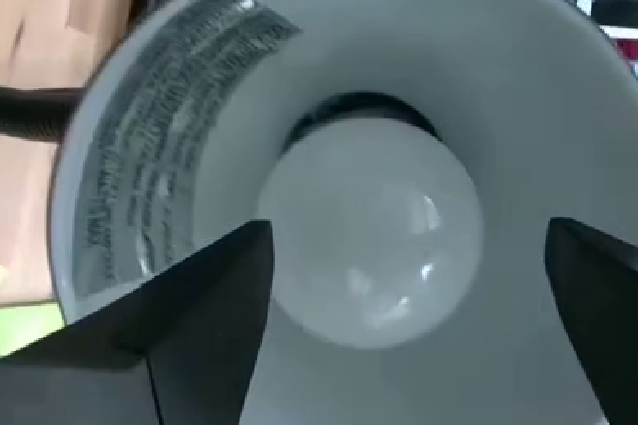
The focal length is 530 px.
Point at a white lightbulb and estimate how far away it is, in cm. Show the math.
Pixel: (380, 239)
Edges: (352, 119), (395, 345)
Apparent size = √((395 - 352)² + (345 - 119)²) = 230 px
True size ≈ 7.1 cm
Depth = focal length · true size / apparent size = 530 · 7.1 / 230 = 16.4 cm
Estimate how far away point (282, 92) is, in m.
0.153
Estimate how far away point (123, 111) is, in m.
0.115
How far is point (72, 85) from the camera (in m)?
0.407
